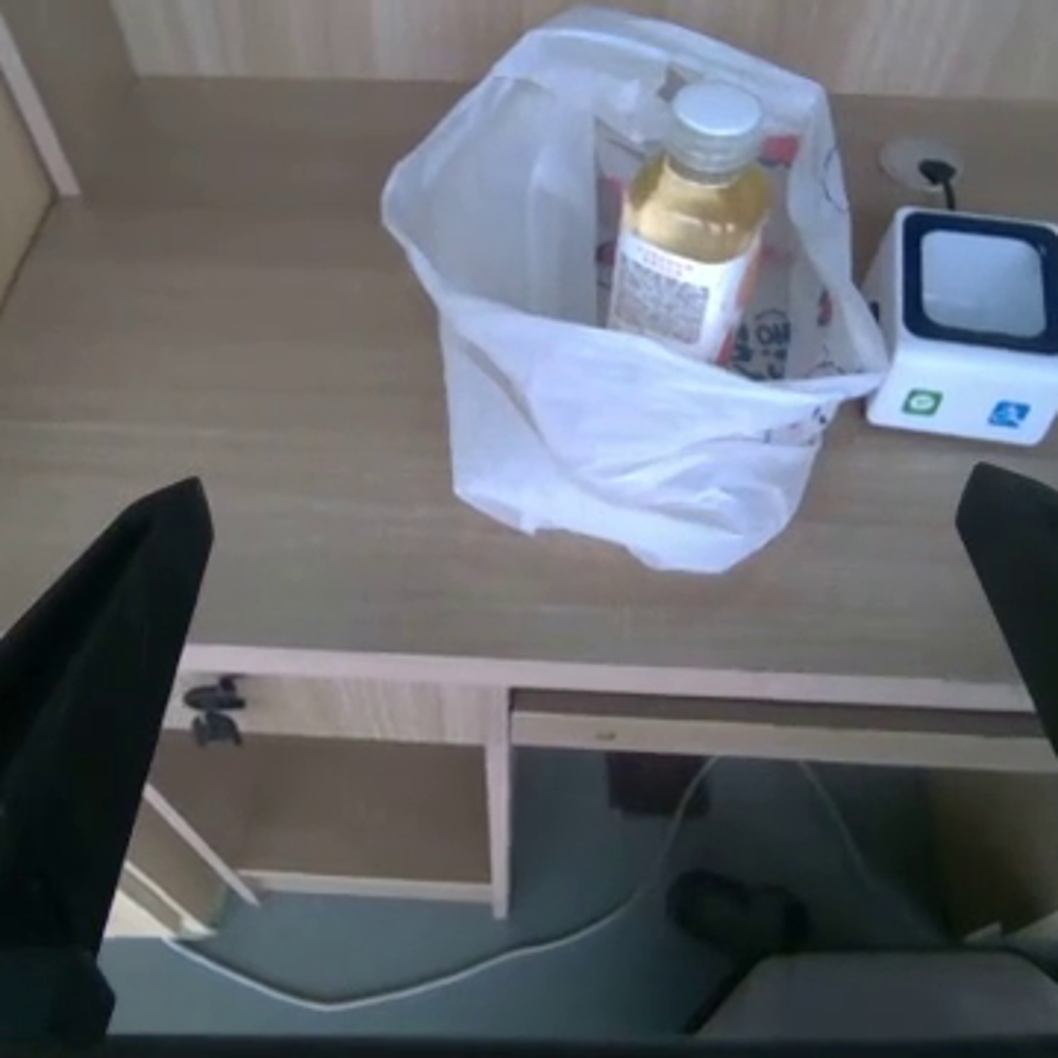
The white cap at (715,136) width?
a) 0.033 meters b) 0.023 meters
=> a) 0.033 meters
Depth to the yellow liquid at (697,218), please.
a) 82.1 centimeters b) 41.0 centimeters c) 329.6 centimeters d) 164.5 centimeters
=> b) 41.0 centimeters
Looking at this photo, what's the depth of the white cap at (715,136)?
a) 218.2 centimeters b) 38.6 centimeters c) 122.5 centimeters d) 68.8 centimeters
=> b) 38.6 centimeters
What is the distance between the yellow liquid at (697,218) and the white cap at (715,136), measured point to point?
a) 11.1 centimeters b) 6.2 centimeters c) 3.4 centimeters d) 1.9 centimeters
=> c) 3.4 centimeters
